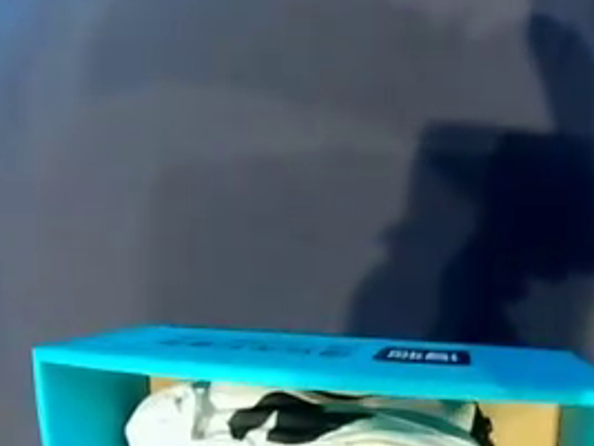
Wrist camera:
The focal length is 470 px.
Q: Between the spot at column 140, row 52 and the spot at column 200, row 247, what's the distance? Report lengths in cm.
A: 23.4
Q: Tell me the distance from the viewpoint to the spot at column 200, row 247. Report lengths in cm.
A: 40.5
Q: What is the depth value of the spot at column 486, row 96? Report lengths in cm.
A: 34.2
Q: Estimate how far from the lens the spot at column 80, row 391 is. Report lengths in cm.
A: 32.1
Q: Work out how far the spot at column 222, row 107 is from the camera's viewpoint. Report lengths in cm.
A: 41.8
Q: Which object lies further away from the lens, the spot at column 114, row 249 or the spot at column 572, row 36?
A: spot at column 114, row 249
